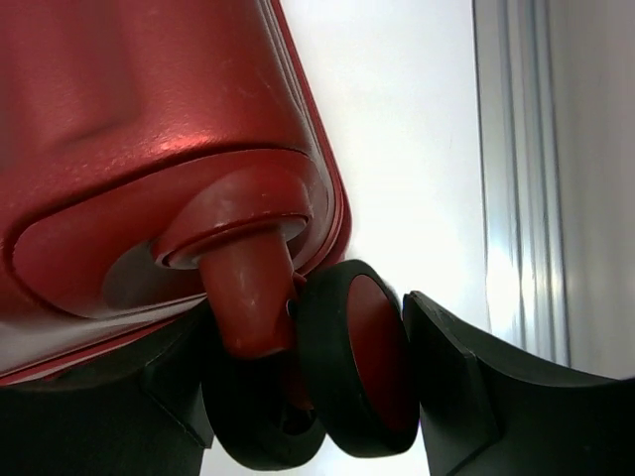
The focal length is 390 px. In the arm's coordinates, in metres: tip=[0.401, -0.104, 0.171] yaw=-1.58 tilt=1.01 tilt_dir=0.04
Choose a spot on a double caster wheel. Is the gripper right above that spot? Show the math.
Double caster wheel: pixel (357, 368)
Where the gripper would land: (317, 299)
Gap right in the image ≈ 0.014 m
Gap up in the image ≈ -0.019 m
Image right, in the arm's axes = (cos(yaw), sin(yaw)) = (cos(-1.58), sin(-1.58)) = (-0.009, -1.000)
Image up, in the arm's axes = (-sin(yaw), cos(yaw)) = (1.000, -0.009)
Move = gap right × image right + gap up × image up = 0.014 × (-0.009, -1.000) + (-0.019) × (1.000, -0.009) = (-0.019, -0.014) m
New position = tip + move = (0.401, -0.104) + (-0.019, -0.014) = (0.382, -0.118) m
Distance to move = √((-0.019)² + (-0.014)²) = 0.024 m
Lined up (within 0.02 m)? 0.024 ≥ 0.02, so no
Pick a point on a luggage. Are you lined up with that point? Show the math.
Luggage: pixel (120, 119)
Where the gripper would land: (317, 299)
Gap right in the image ≈ -0.051 m
Gap up in the image ≈ 0.050 m
Image right, in the arm's axes = (cos(yaw), sin(yaw)) = (cos(-1.58), sin(-1.58)) = (-0.009, -1.000)
Image up, in the arm's axes = (-sin(yaw), cos(yaw)) = (1.000, -0.009)
Move = gap right × image right + gap up × image up = -0.051 × (-0.009, -1.000) + 0.050 × (1.000, -0.009) = (0.050, 0.051) m
New position = tip + move = (0.401, -0.104) + (0.050, 0.051) = (0.451, -0.053) m
Distance to move = √(0.050² + 0.051²) = 0.071 m
Lined up (within 0.02 m)? 0.071 ≥ 0.02, so no
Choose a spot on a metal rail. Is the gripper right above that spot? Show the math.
Metal rail: pixel (516, 198)
Where the gripper would land: (317, 299)
Gap right in the image ≈ 0.160 m
Gap up in the image ≈ 0.088 m
Image right, in the arm's axes = (cos(yaw), sin(yaw)) = (cos(-1.58), sin(-1.58)) = (-0.009, -1.000)
Image up, in the arm's axes = (-sin(yaw), cos(yaw)) = (1.000, -0.009)
Move = gap right × image right + gap up × image up = 0.160 × (-0.009, -1.000) + 0.088 × (1.000, -0.009) = (0.087, -0.161) m
New position = tip + move = (0.401, -0.104) + (0.087, -0.161) = (0.488, -0.265) m
Distance to move = √(0.087² + (-0.161)²) = 0.183 m
Lined up (within 0.02 m)? 0.183 ≥ 0.02, so no
